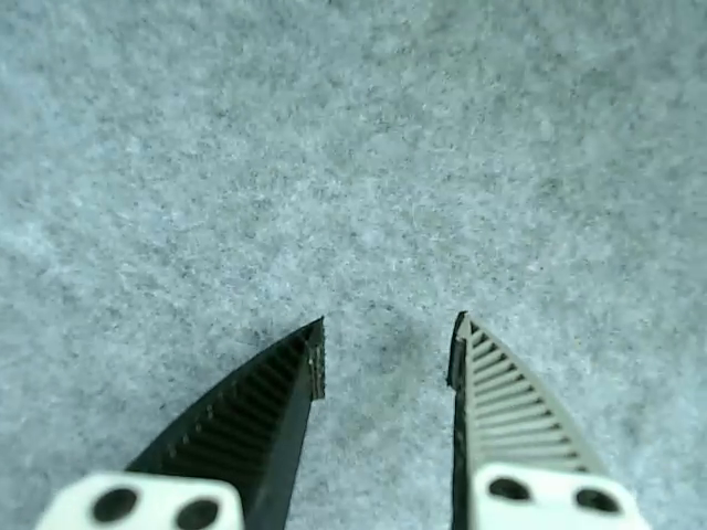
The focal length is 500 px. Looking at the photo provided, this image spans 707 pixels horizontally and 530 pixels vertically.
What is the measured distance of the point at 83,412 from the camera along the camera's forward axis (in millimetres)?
125

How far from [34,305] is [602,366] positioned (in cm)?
15.2

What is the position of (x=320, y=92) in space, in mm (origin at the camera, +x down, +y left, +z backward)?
(-42, 8, -119)

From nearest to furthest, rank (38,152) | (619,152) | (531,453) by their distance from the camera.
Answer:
(531,453), (38,152), (619,152)

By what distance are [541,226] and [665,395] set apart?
69mm

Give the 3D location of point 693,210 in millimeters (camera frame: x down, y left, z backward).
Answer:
(-16, -96, -141)

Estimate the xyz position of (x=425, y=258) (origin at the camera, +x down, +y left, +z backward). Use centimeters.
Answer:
(-0.2, -1.9, -13.1)

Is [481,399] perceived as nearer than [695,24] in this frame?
Yes

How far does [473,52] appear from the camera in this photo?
12.3 centimetres

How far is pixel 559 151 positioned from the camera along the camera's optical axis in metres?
0.132

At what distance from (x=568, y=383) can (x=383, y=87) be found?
3.87 inches

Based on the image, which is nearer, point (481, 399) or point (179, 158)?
point (481, 399)

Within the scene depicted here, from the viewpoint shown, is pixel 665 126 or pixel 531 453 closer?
pixel 531 453

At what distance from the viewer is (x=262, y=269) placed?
125 millimetres

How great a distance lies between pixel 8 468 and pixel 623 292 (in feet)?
0.560

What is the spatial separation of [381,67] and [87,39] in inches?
2.60

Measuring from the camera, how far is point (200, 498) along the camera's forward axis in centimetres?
7.2

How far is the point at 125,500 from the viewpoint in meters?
0.073

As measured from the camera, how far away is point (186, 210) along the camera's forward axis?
120mm

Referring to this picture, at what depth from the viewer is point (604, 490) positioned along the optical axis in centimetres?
7.4

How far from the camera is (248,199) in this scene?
121 mm

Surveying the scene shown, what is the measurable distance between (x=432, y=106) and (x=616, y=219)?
0.061m

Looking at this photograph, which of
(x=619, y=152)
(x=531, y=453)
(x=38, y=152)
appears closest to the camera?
(x=531, y=453)
